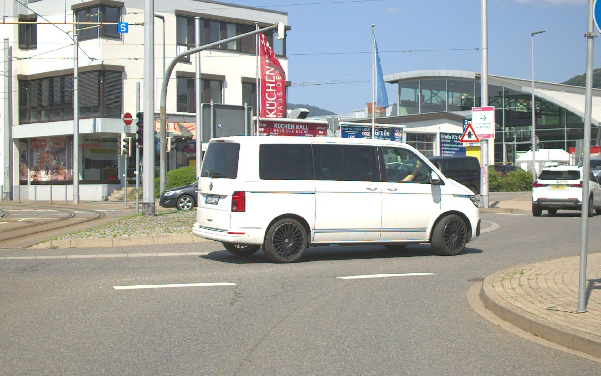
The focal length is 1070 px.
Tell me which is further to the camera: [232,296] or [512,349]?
[232,296]

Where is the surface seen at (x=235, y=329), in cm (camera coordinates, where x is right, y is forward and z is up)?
(-59, 1010, -136)

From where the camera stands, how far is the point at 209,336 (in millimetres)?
9676

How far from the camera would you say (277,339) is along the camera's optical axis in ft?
30.9

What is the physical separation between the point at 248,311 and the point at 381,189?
19.9 ft

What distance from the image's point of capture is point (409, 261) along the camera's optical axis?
17.5 meters

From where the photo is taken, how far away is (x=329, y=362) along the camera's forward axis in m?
8.37

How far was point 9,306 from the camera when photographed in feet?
38.2

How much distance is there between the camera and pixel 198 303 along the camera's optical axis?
12.0 m

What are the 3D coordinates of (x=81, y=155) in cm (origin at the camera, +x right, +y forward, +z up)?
(-1205, 5964, 159)

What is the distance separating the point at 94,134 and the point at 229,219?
4189 centimetres

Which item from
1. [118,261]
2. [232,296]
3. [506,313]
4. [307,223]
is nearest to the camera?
[506,313]

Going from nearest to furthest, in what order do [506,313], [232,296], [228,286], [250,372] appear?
1. [250,372]
2. [506,313]
3. [232,296]
4. [228,286]

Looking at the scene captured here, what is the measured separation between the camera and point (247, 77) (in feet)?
210

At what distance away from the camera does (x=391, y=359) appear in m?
8.47

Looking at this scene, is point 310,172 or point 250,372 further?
point 310,172

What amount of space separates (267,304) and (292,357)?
334 cm

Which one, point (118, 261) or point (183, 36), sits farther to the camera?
point (183, 36)

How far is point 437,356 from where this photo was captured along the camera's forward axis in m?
8.72

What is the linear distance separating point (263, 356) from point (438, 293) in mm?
4584

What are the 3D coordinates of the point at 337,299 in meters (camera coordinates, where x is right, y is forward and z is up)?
(0.45, 12.23, -1.30)

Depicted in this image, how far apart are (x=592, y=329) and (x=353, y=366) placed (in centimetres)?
236

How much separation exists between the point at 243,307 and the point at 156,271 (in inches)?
160
